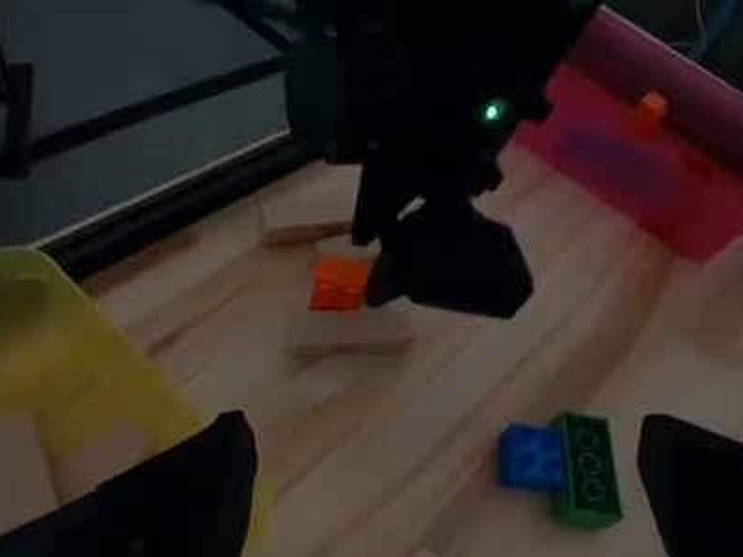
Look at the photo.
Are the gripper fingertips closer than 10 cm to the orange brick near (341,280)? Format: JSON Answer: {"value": false}
